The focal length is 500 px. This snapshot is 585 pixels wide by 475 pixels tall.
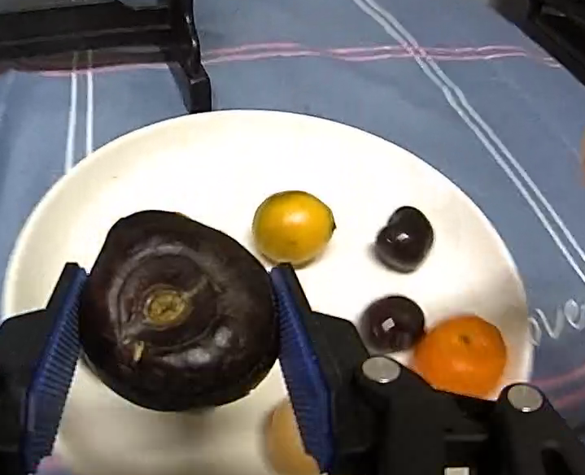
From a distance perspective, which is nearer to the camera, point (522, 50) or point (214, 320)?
point (214, 320)

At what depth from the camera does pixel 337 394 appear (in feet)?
0.273

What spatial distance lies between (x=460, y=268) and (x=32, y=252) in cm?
22.9

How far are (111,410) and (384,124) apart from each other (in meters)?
0.278

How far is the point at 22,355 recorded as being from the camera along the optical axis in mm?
79

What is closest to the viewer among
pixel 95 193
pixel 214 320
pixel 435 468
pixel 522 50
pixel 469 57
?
pixel 435 468

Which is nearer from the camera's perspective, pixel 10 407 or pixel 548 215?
pixel 10 407

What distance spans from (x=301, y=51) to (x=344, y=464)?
0.401 m

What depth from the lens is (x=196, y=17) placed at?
44.6 centimetres

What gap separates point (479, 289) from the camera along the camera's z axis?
26.7 centimetres

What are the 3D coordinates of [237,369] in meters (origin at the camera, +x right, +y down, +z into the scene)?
(-0.010, 0.028, 0.103)

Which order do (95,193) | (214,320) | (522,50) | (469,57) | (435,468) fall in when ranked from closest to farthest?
(435,468) → (214,320) → (95,193) → (469,57) → (522,50)

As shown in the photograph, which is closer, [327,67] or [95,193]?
[95,193]

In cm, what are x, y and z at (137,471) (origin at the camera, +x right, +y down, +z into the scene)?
(-5.4, 9.4, 17.5)

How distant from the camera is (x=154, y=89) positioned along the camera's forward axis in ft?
1.218

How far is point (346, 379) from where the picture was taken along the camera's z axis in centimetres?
8.6

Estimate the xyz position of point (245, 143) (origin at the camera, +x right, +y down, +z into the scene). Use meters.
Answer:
(-0.029, -0.058, 0.307)

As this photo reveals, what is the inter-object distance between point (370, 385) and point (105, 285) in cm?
5.8

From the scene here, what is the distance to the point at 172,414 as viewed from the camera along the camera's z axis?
0.204 metres

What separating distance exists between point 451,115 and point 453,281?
0.555 ft

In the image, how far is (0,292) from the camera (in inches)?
8.78

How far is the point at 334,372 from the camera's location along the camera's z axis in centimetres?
8.7

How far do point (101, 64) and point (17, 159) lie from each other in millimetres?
140
